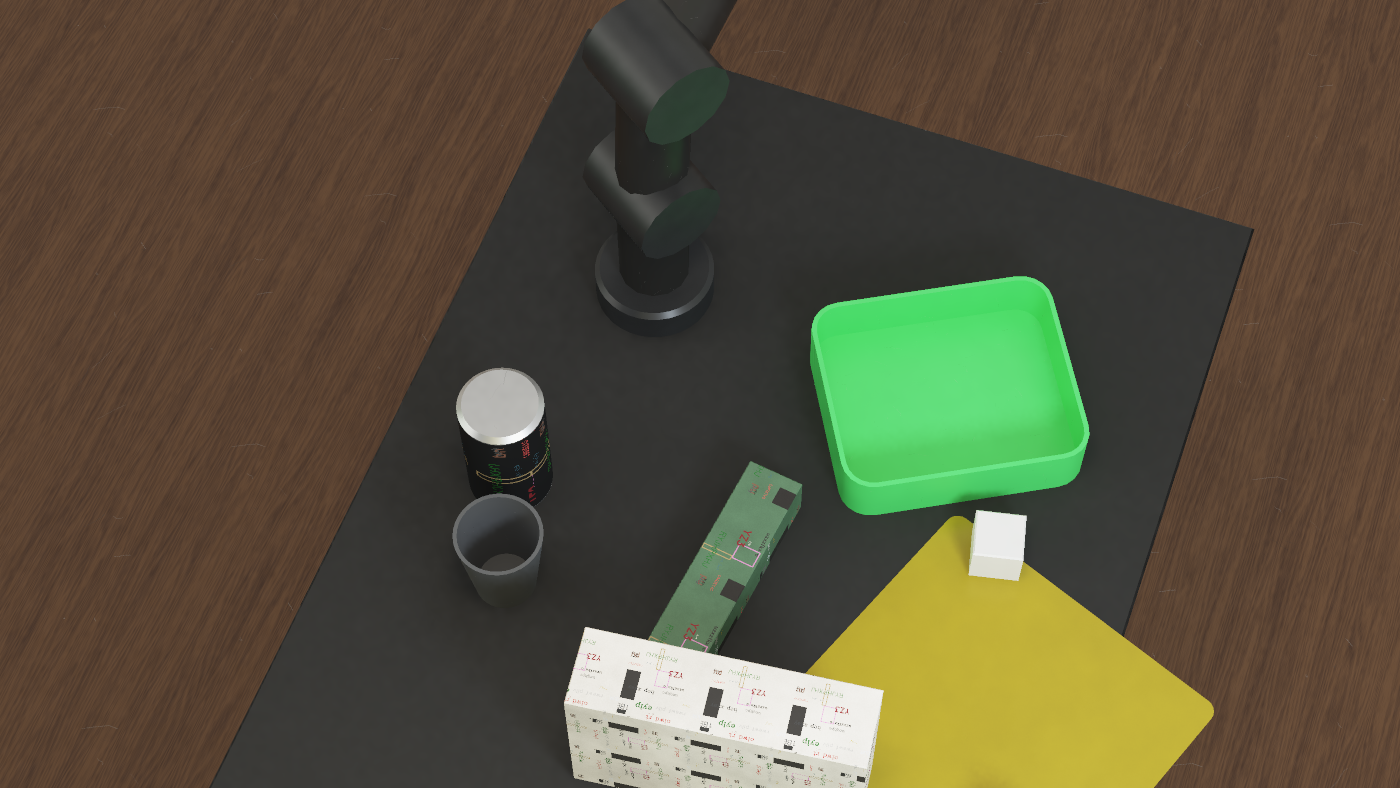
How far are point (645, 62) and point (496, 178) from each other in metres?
1.22

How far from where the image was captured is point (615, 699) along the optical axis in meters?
1.73

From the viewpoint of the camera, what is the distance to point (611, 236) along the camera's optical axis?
80.56 inches

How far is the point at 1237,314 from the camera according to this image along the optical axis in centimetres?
287.6

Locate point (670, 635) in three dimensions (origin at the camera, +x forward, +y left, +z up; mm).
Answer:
(1864, 22, -180)

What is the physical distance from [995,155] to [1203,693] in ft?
2.59

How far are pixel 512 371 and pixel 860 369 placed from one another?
303 millimetres

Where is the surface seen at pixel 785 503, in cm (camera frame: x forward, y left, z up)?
(191.8, -6.5, -8.4)

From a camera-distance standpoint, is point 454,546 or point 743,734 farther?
point 454,546

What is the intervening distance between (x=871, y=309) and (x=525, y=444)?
1.048 ft

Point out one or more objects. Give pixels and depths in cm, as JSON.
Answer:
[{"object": "cup", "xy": [500, 547], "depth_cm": 193.0}, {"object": "can", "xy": [505, 435], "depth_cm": 185.4}]

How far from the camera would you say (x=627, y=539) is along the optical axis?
1.95 meters

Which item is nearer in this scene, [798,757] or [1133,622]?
[798,757]

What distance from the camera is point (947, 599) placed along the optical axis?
1.92 meters

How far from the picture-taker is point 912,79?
9.981 ft

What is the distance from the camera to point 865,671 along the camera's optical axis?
1892 millimetres

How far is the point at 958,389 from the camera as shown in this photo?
2008 mm

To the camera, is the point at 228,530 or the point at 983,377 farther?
the point at 228,530
